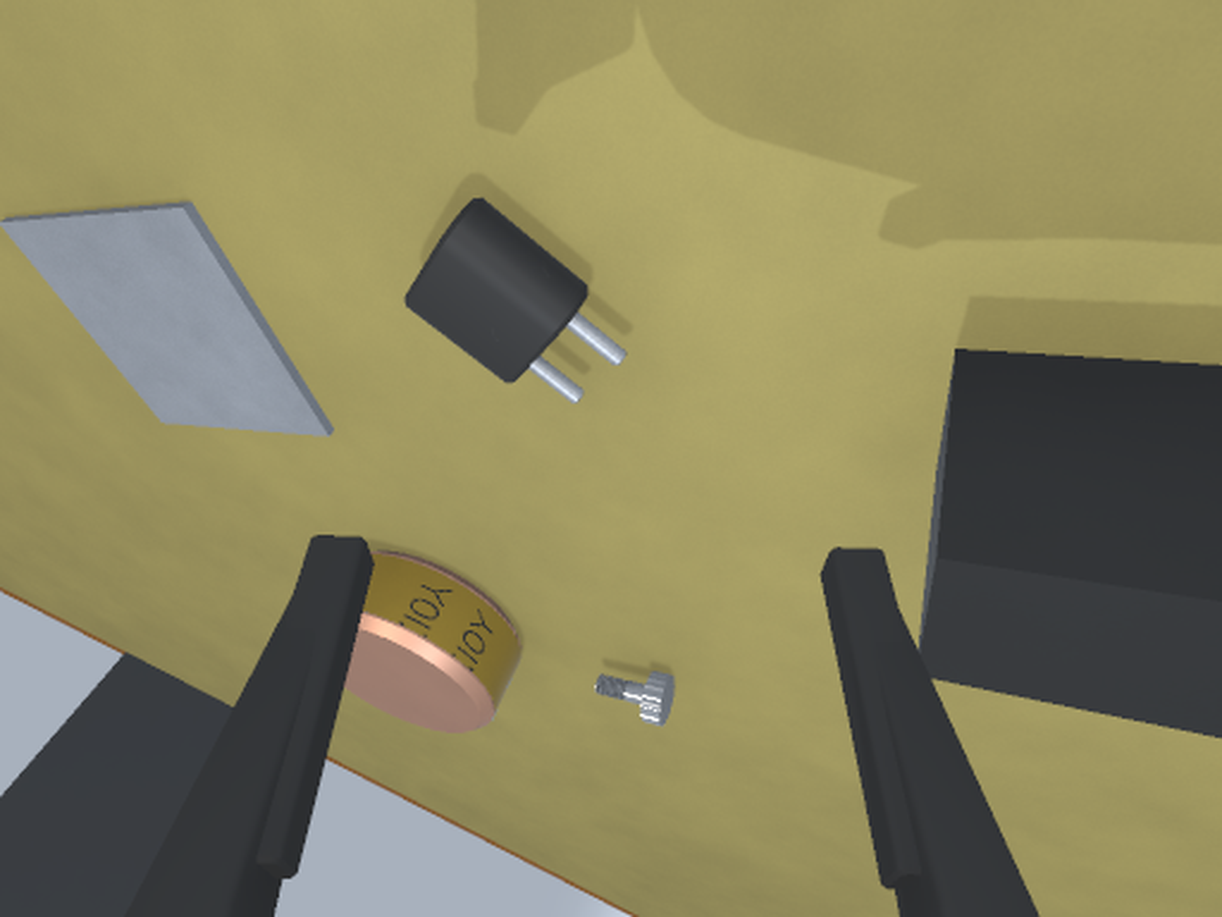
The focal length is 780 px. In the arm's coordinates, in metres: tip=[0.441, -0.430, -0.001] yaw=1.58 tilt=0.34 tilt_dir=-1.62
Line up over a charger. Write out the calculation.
Charger: pixel (504, 299)
Going straight down, the gripper lands at: (729, 264)
Gap right in the image ≈ -0.044 m
Gap up in the image ≈ -0.009 m
Image right, in the arm's axes = (cos(yaw), sin(yaw)) = (cos(1.58), sin(1.58)) = (-0.009, 1.000)
Image up, in the arm's axes = (-sin(yaw), cos(yaw)) = (-1.000, -0.009)
Move = gap right · image right + gap up · image up = -0.044 · (-0.009, 1.000) + (-0.009) · (-1.000, -0.009) = (0.009, -0.044) m
Target = tip + move = (0.441, -0.430) + (0.009, -0.044) = (0.450, -0.474) m
Distance to move = √(0.009² + (-0.044)²) = 0.045 m
Lined up to begin with (within 0.02 m)? 0.045 ≥ 0.02, so no
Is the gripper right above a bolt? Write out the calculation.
Bolt: pixel (643, 693)
Going straight down, the gripper lands at: (729, 264)
Gap right in the image ≈ -0.004 m
Gap up in the image ≈ -0.179 m
Image right, in the arm's axes = (cos(yaw), sin(yaw)) = (cos(1.58), sin(1.58)) = (-0.009, 1.000)
Image up, in the arm's axes = (-sin(yaw), cos(yaw)) = (-1.000, -0.009)
Move = gap right · image right + gap up · image up = -0.004 · (-0.009, 1.000) + (-0.179) · (-1.000, -0.009) = (0.179, -0.002) m
Target = tip + move = (0.441, -0.430) + (0.179, -0.002) = (0.620, -0.432) m
Distance to move = √(0.179² + (-0.002)²) = 0.179 m
Lined up (within 0.02 m)? 0.179 ≥ 0.02, so no
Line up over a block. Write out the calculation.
Block: pixel (1079, 536)
Going straight down, the gripper lands at: (729, 264)
Gap right in the image ≈ 0.069 m
Gap up in the image ≈ -0.004 m
Image right, in the arm's axes = (cos(yaw), sin(yaw)) = (cos(1.58), sin(1.58)) = (-0.009, 1.000)
Image up, in the arm's axes = (-sin(yaw), cos(yaw)) = (-1.000, -0.009)
Move = gap right · image right + gap up · image up = 0.069 · (-0.009, 1.000) + (-0.004) · (-1.000, -0.009) = (0.003, 0.069) m
Target = tip + move = (0.441, -0.430) + (0.003, 0.069) = (0.444, -0.361) m
Distance to move = √(0.003² + 0.069²) = 0.069 m
Lined up to begin with (within 0.02 m)? 0.069 ≥ 0.02, so no
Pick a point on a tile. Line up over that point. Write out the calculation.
Tile: pixel (170, 316)
Going straight down, the gripper lands at: (729, 264)
Gap right in the image ≈ -0.169 m
Gap up in the image ≈ -0.058 m
Image right, in the arm's axes = (cos(yaw), sin(yaw)) = (cos(1.58), sin(1.58)) = (-0.009, 1.000)
Image up, in the arm's axes = (-sin(yaw), cos(yaw)) = (-1.000, -0.009)
Move = gap right · image right + gap up · image up = -0.169 · (-0.009, 1.000) + (-0.058) · (-1.000, -0.009) = (0.060, -0.168) m
Target = tip + move = (0.441, -0.430) + (0.060, -0.168) = (0.501, -0.598) m
Distance to move = √(0.060² + (-0.168)²) = 0.178 m
Lined up to begin with (within 0.02 m)? 0.178 ≥ 0.02, so no
